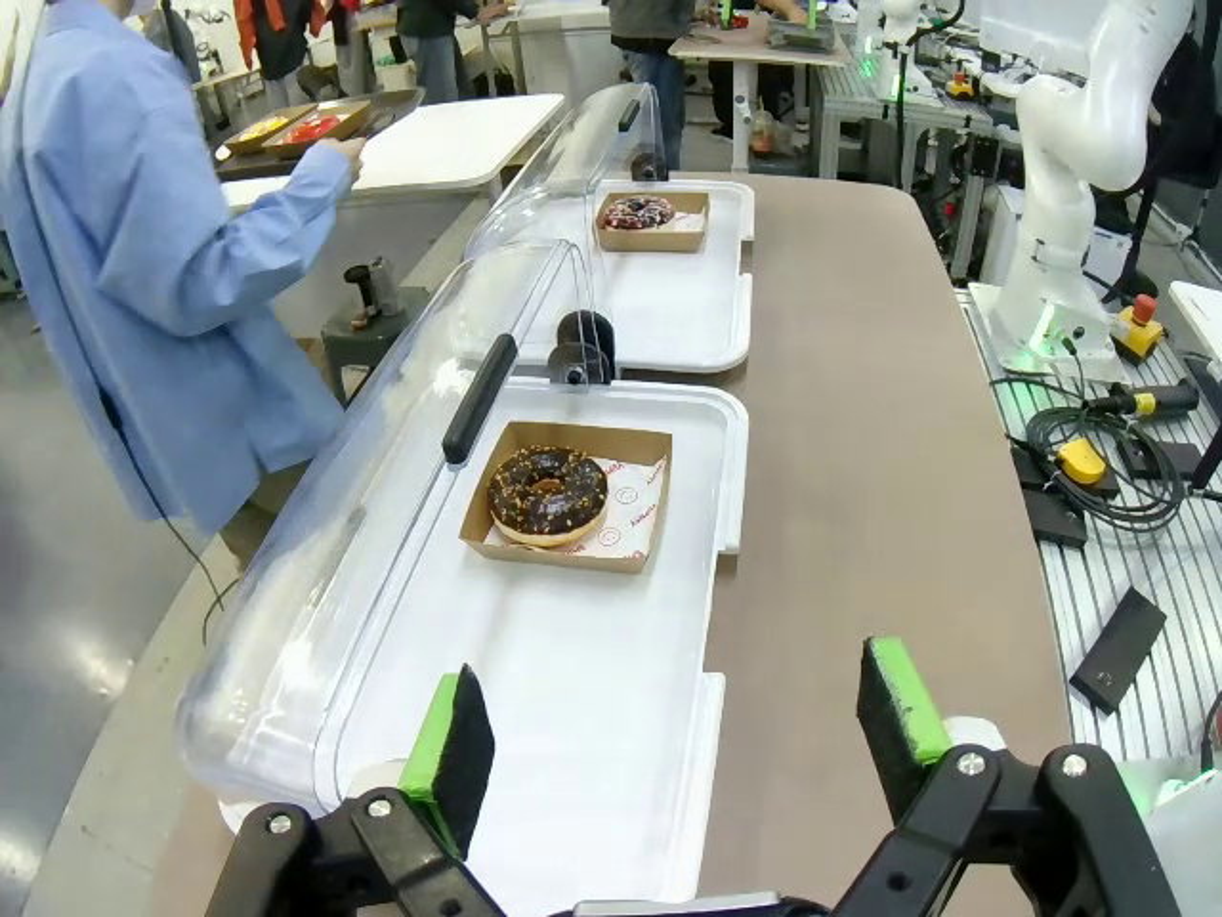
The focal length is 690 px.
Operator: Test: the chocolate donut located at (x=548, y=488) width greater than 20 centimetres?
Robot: no
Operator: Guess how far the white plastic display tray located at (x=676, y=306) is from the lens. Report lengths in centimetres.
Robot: Roughly 77.4 centimetres from the viewpoint.
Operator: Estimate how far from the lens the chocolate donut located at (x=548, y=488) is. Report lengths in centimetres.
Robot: Roughly 54.6 centimetres from the viewpoint.
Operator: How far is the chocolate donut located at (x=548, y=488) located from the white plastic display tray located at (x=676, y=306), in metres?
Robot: Best guess: 0.331 metres.
